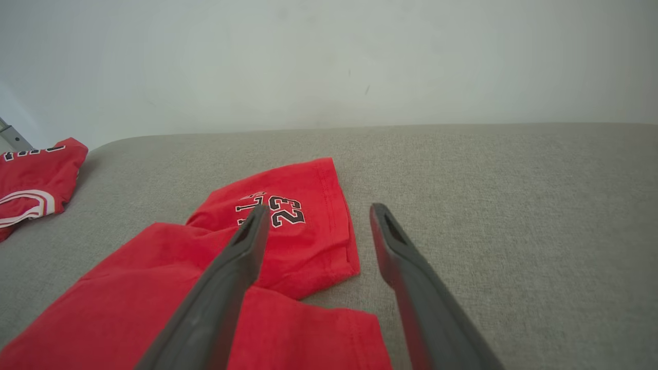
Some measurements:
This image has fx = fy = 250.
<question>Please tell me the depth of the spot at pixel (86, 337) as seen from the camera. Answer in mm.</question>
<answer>Looks like 139mm.</answer>
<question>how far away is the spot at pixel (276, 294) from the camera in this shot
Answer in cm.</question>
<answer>It's about 15.5cm away.</answer>
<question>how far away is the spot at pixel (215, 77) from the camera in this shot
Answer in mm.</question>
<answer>532mm from the camera.</answer>
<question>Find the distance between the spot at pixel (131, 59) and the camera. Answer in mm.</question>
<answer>Somewhere near 554mm.</answer>
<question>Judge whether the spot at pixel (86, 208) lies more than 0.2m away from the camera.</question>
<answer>Yes.</answer>
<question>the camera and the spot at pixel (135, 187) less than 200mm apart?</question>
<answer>No.</answer>
